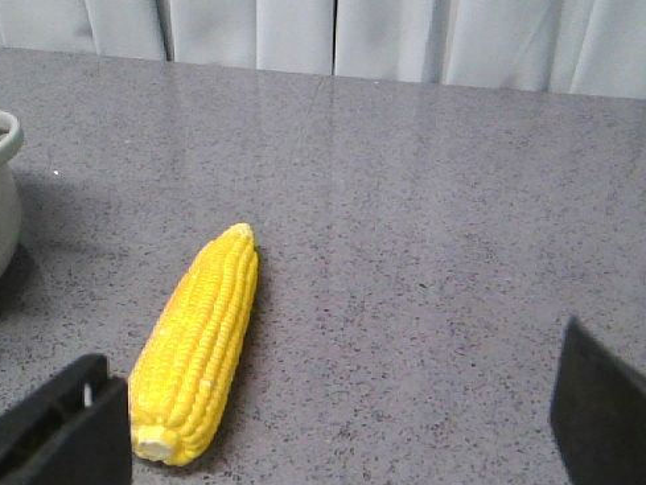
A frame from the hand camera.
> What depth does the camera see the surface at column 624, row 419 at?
0.092 metres
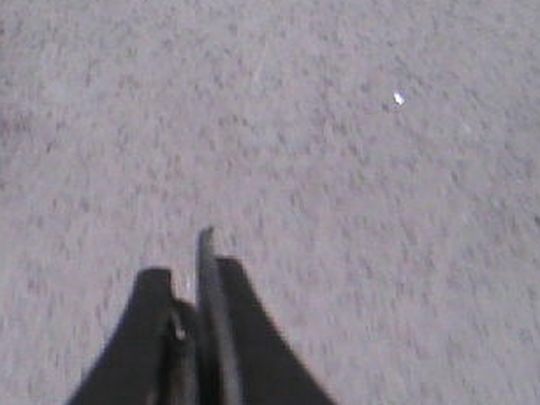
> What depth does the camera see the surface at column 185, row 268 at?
0.329 metres
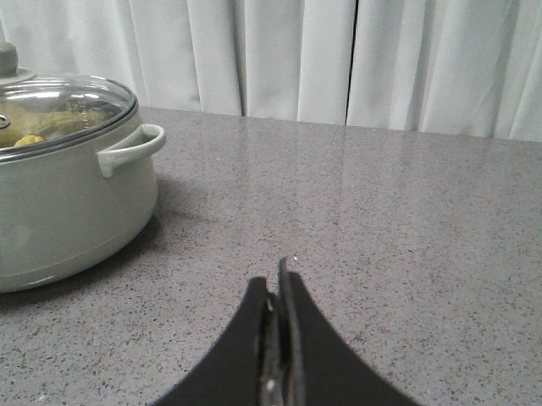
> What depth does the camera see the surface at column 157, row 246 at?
0.440 metres
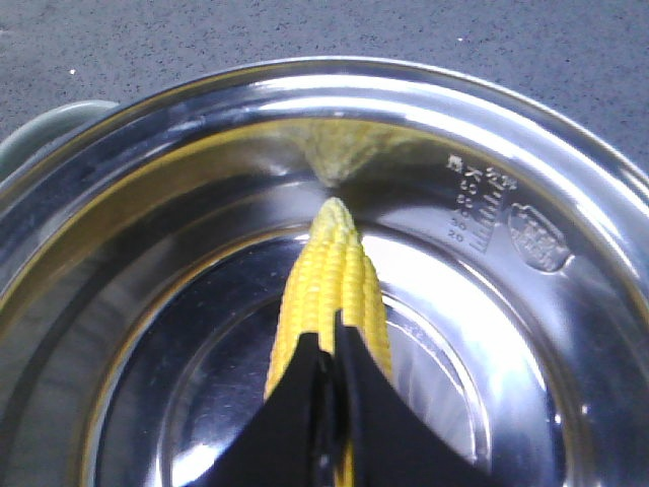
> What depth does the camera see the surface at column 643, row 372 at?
0.140 metres
